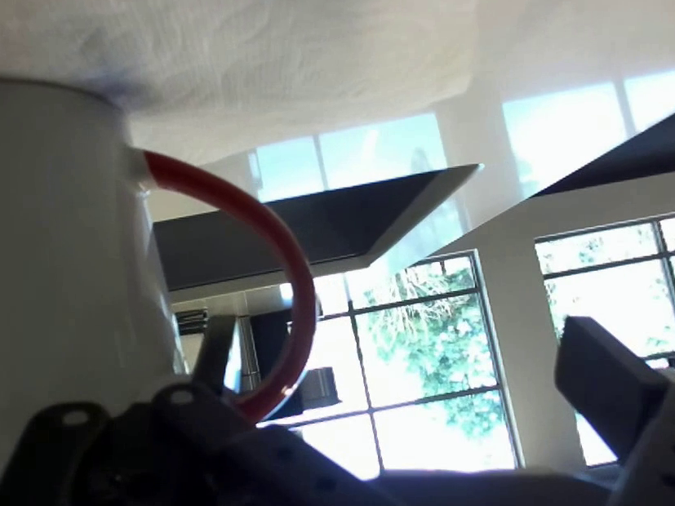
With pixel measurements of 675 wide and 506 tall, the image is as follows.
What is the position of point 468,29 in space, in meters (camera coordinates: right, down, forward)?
(0.033, -0.058, 0.159)

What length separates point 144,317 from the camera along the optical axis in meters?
0.142

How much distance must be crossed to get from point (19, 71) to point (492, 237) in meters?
4.597

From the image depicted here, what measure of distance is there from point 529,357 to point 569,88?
176.81 inches

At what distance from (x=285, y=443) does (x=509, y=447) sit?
4729 millimetres

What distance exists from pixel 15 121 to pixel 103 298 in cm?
4.4

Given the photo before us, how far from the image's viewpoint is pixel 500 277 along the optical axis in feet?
14.850

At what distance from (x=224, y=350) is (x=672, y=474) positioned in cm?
8.7

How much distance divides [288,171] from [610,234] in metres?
4.723

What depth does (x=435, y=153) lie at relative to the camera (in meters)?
0.283

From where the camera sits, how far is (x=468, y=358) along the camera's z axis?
4495 millimetres

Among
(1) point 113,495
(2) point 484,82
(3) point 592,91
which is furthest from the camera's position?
(3) point 592,91

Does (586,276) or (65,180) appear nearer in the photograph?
(65,180)

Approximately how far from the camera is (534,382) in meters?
4.432

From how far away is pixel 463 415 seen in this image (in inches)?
175.52

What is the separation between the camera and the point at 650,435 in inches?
3.89

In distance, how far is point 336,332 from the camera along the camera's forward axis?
447.9cm

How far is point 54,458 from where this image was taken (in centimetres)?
9.2

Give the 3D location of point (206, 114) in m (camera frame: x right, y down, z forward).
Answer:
(-0.039, -0.041, 0.175)

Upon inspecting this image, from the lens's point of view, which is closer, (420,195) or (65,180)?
(65,180)

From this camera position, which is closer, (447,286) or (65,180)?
(65,180)

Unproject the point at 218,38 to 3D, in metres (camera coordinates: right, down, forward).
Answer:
(-0.027, -0.049, 0.134)

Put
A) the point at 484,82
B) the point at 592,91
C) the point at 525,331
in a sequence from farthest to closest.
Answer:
1. the point at 525,331
2. the point at 592,91
3. the point at 484,82
